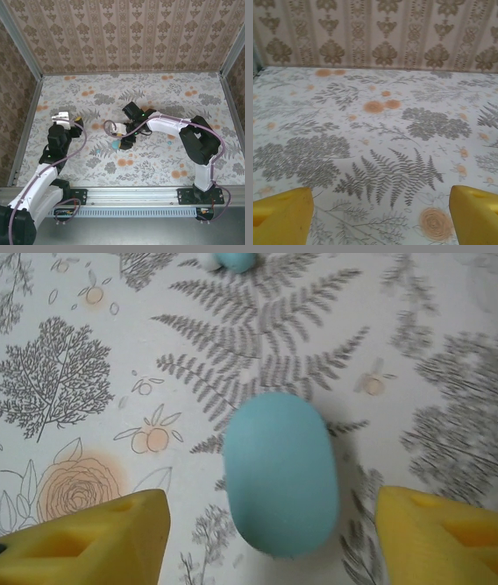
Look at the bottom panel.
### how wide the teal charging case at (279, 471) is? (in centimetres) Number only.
4.0

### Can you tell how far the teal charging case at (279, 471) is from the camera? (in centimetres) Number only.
12.3

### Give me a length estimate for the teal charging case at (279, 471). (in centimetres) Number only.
5.9

